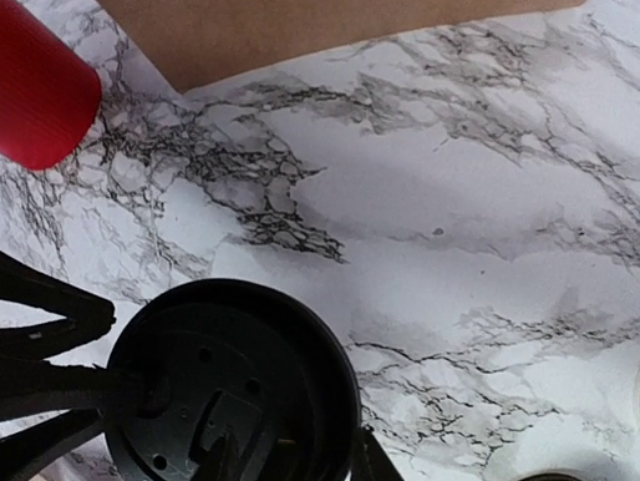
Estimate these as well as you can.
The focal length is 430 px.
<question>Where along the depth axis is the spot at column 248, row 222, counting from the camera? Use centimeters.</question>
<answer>25.7 centimetres.</answer>
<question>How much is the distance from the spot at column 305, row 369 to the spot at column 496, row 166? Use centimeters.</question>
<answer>18.5 centimetres.</answer>
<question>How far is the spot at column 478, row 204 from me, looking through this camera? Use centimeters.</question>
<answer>23.6 centimetres.</answer>
